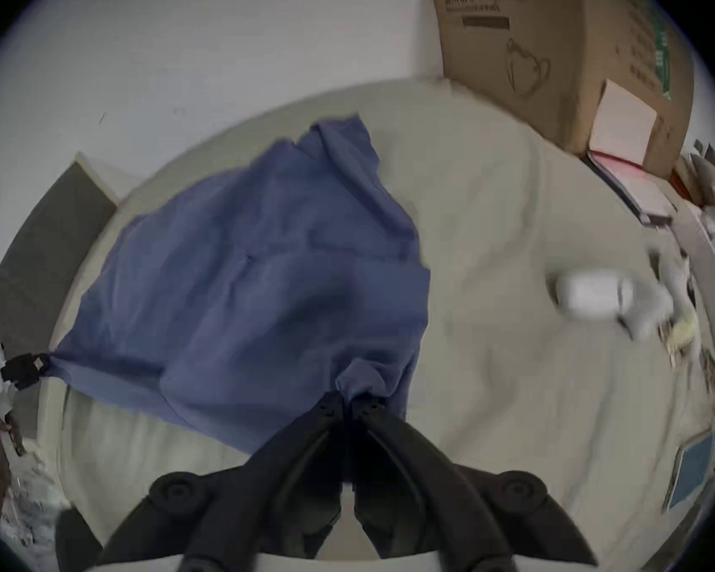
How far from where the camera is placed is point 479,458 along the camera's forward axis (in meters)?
0.103

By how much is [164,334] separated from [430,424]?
9.68 inches

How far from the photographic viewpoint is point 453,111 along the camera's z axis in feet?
1.097

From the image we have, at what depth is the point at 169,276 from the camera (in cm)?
21.3

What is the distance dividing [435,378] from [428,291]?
0.060m

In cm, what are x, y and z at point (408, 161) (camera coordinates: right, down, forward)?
(6.1, -14.7, 25.6)

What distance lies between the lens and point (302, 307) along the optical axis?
0.560 feet

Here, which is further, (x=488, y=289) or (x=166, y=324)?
(x=166, y=324)

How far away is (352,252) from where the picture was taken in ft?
0.617

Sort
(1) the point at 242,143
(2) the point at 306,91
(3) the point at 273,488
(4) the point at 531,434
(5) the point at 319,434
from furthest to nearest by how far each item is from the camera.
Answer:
(2) the point at 306,91
(1) the point at 242,143
(4) the point at 531,434
(5) the point at 319,434
(3) the point at 273,488

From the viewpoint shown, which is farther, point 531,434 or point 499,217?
point 499,217

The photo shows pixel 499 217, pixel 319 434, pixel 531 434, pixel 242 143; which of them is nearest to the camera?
pixel 319 434

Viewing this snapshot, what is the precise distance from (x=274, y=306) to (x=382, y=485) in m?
0.143

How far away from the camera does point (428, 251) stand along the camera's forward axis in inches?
7.19

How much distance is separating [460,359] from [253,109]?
3.085 ft

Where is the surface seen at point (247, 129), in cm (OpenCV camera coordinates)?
(-29.0, -43.1, 51.9)

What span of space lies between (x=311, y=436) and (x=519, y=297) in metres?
0.160

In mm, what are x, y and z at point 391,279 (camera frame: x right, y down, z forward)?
(24, -5, 170)

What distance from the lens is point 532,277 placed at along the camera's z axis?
154 mm

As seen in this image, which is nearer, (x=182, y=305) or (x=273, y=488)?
(x=273, y=488)

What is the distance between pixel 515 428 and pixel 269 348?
0.172m

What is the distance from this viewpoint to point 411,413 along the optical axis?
12.6 centimetres

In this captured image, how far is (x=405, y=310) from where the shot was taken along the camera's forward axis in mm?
158
